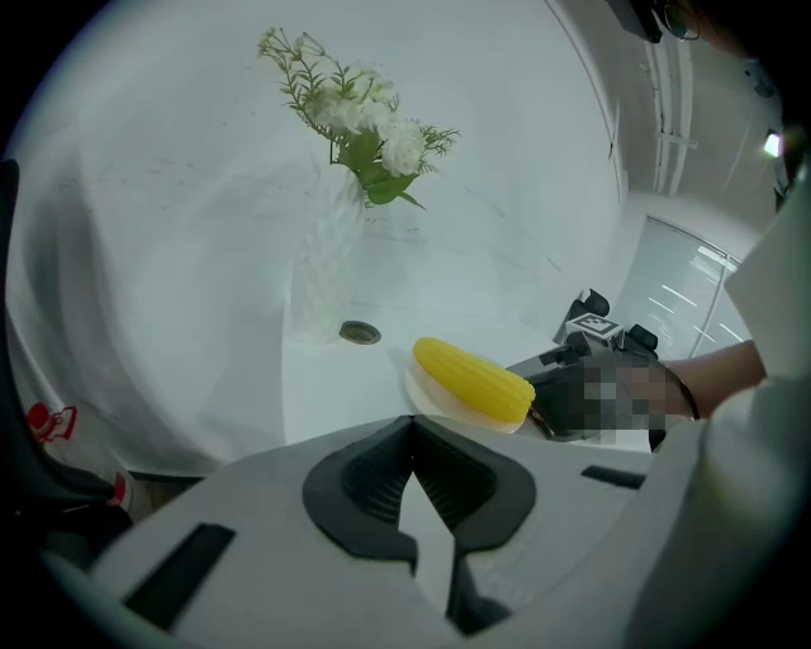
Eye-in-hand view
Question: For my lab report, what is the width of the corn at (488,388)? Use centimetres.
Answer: 4.8 cm

